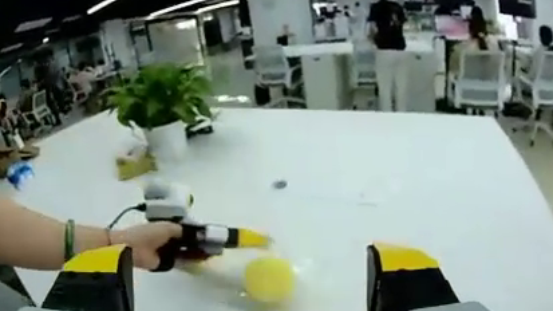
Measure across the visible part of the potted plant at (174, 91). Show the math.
Physical size ≈ 29.2 cm
Edge pixels: (140, 128), (198, 67)
Size in the image = sqrt((198 - 140)^2 + (128 - 67)^2) = 84 px
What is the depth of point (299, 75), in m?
3.575
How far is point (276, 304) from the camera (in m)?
0.373
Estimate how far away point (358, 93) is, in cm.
342.5
